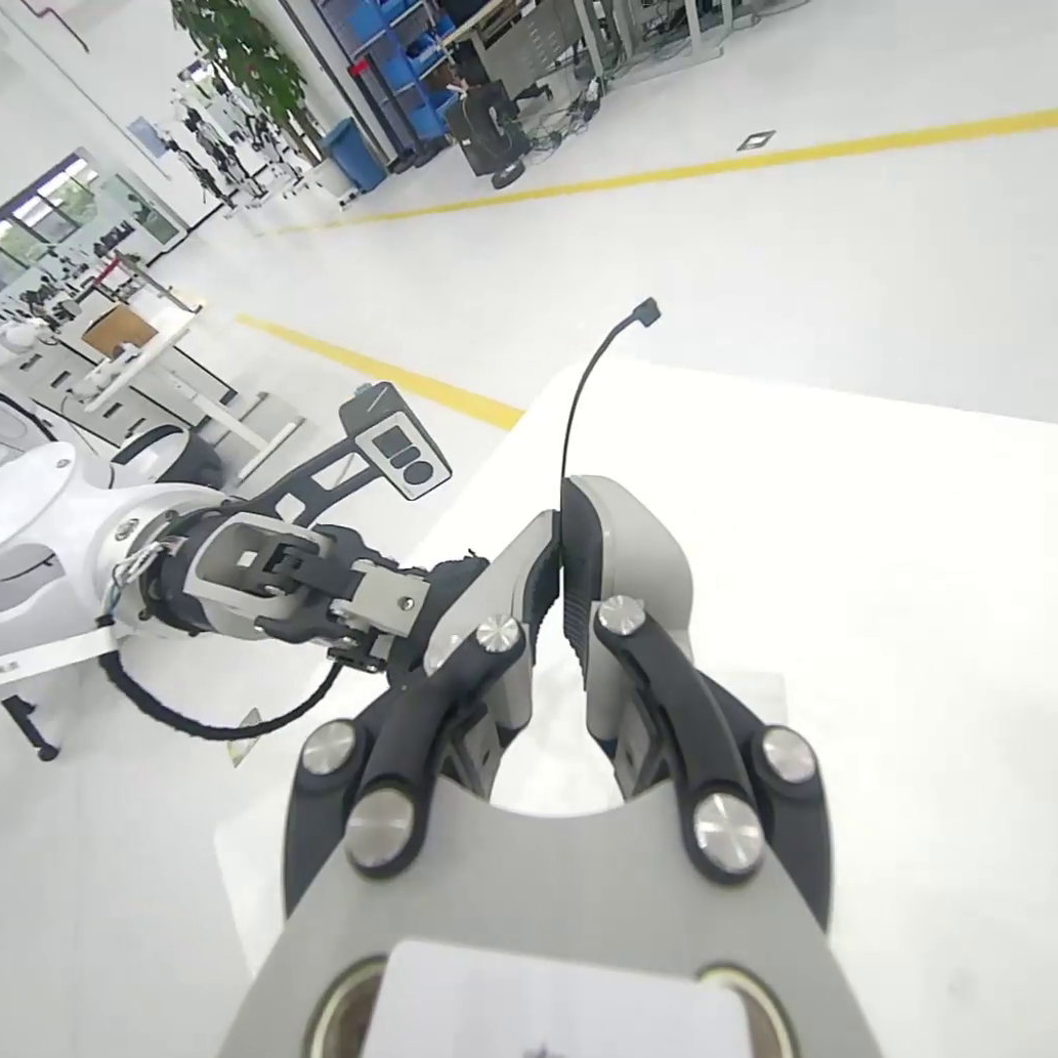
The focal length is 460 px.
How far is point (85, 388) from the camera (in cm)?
210.1
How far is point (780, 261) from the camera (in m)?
1.55
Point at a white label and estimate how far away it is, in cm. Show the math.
Location: (458, 1012)
Endpoints: (375, 1010), (744, 1010)
Size in pixels = 744 − 375 = 369 px
Actual size ≈ 3.6 cm
Depth = focal length × actual size / size in pixels = 460 × 3.6 / 369 = 4.5 cm
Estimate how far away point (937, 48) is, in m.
1.78
